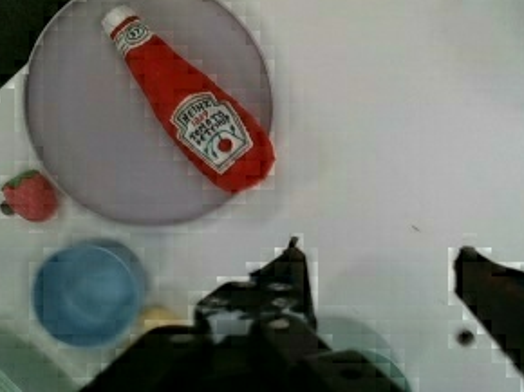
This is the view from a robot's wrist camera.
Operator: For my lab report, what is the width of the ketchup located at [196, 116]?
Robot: 6.0 cm
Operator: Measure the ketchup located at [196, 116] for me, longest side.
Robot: 22.0 cm
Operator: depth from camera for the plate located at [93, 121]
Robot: 55.3 cm
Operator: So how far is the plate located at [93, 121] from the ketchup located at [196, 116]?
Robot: 12.4 cm
